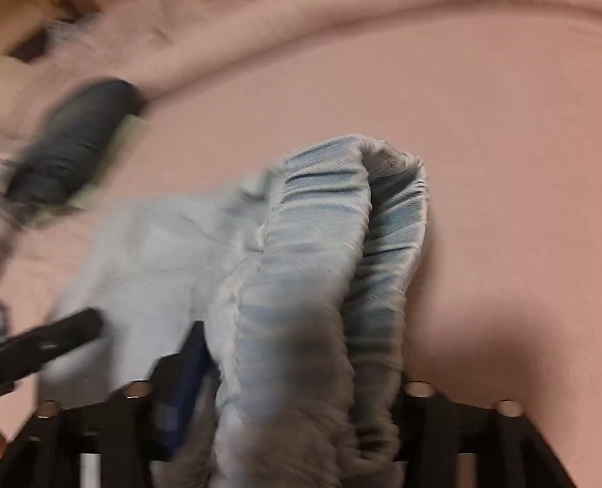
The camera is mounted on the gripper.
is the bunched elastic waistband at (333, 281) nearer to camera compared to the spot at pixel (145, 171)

Yes.

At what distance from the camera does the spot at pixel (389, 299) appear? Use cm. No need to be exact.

About 10 centimetres from the camera.

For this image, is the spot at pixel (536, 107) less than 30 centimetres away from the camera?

Yes.

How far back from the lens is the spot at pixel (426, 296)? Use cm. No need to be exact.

The spot at pixel (426, 296) sits about 13 centimetres away.

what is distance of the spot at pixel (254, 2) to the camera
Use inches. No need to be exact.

Somewhere near 15 inches.

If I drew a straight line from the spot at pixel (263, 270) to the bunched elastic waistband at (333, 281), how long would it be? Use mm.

Straight line: 20 millimetres.

